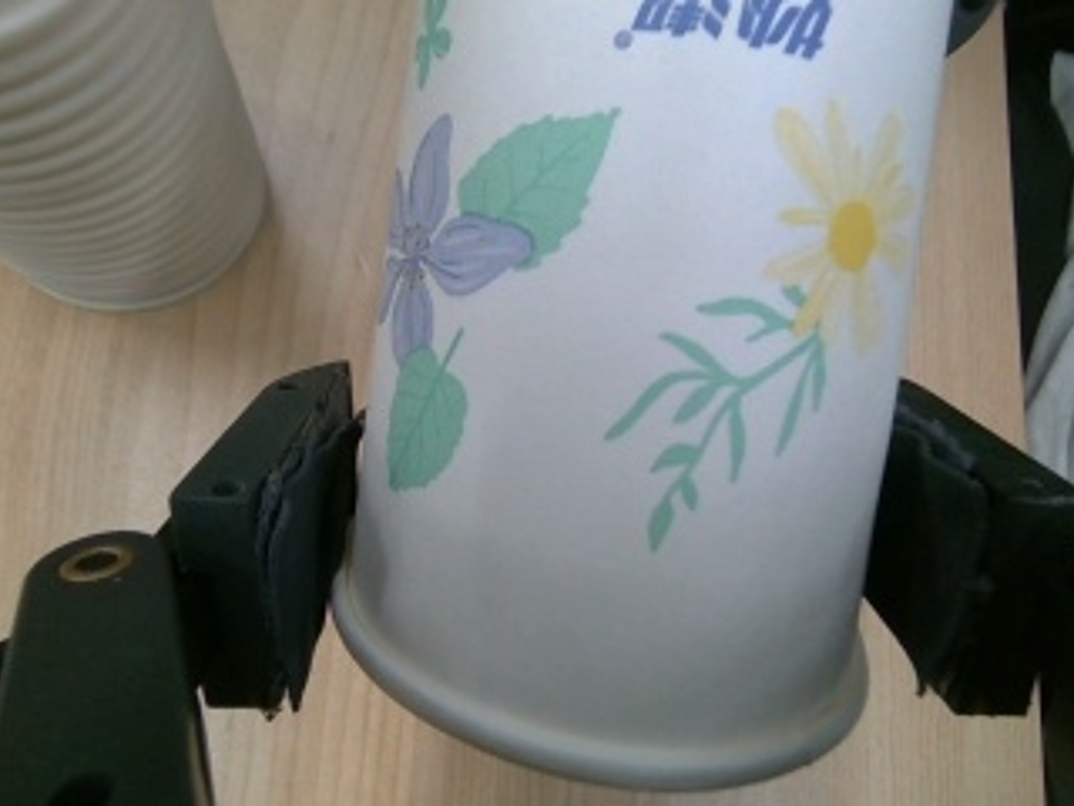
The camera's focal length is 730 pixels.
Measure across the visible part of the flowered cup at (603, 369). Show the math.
Actual size ≈ 5.2 cm
Edge pixels: (381, 342), (890, 406)
Size in pixels = sqrt((890 - 381)^2 + (406 - 342)^2) = 513 px
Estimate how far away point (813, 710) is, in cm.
7.4
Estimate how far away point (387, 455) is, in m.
0.08
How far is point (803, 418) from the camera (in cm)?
6.6
